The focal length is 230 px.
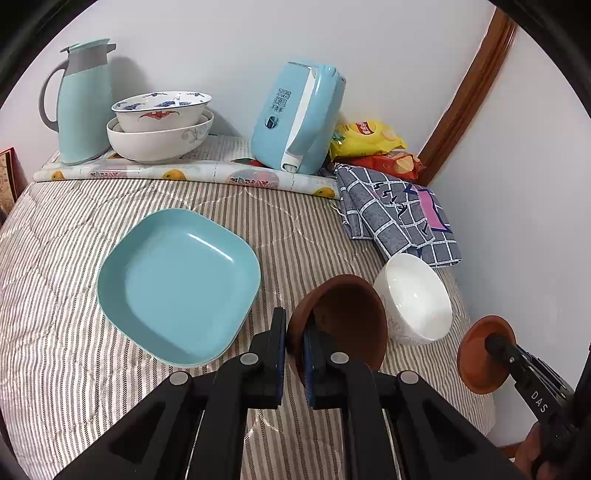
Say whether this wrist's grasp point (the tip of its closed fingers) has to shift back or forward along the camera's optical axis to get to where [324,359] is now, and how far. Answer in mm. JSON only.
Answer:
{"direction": "back", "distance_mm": 52}

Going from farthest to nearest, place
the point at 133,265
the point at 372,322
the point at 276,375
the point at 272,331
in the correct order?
the point at 133,265, the point at 372,322, the point at 272,331, the point at 276,375

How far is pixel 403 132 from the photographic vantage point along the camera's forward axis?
0.502 metres

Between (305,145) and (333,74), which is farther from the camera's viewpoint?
(305,145)

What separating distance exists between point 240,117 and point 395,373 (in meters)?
0.538

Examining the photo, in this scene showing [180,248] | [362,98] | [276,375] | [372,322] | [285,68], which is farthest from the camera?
[362,98]

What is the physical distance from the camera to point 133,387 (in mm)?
141

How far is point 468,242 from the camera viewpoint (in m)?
0.462

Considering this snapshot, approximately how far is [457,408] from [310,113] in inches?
18.65

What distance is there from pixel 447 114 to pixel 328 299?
66.7 cm

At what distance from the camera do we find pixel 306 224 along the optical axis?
335mm

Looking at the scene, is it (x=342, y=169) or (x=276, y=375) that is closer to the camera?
(x=276, y=375)

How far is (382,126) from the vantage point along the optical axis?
1.367 feet

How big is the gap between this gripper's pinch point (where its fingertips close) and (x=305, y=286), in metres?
0.138

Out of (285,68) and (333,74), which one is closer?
(333,74)

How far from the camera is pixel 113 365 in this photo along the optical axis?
0.144 meters

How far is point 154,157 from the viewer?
271mm

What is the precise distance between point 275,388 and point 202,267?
7.09 inches

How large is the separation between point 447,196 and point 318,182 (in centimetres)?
43.2

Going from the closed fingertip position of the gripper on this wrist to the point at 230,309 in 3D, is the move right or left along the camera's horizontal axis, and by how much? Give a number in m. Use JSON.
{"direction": "left", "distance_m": 0.059}

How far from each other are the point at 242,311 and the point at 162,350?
8.1 centimetres

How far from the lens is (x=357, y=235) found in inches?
13.20

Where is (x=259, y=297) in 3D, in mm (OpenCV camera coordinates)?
(-35, 43, 241)

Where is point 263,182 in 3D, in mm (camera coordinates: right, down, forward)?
(-44, -115, 336)

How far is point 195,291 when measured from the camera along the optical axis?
0.685ft

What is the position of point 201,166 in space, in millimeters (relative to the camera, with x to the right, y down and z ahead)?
(-135, -135, 303)

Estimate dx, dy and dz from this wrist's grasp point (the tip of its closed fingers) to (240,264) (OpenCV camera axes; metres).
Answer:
(-0.052, -0.027, 0.096)
